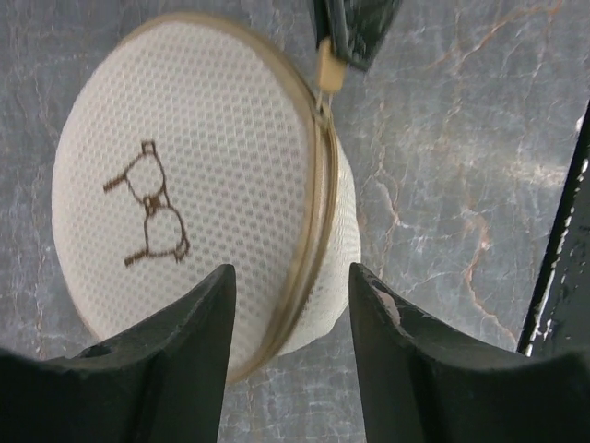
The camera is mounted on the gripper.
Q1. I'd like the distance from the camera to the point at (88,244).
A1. 0.19 m

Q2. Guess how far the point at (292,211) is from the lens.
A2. 0.15 m

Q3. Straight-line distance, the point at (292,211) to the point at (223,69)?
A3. 0.06 m

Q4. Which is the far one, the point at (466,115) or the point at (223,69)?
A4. the point at (466,115)

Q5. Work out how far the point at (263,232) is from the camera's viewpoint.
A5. 0.15 m

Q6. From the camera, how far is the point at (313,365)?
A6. 0.30 m

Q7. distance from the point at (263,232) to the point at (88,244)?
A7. 0.10 m

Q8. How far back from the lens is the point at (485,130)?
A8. 0.29 m

